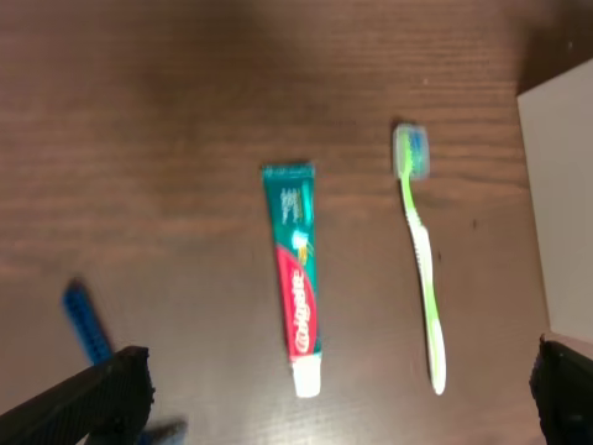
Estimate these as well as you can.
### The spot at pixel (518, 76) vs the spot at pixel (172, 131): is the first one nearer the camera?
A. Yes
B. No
B

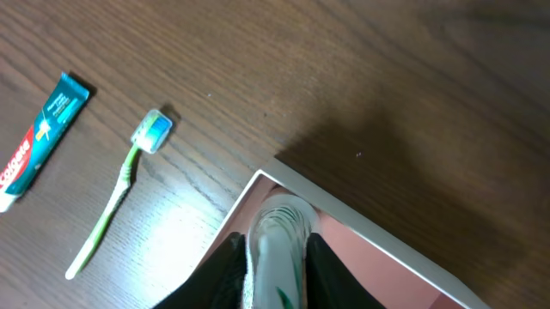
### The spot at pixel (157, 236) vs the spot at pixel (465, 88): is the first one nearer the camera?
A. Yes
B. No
B

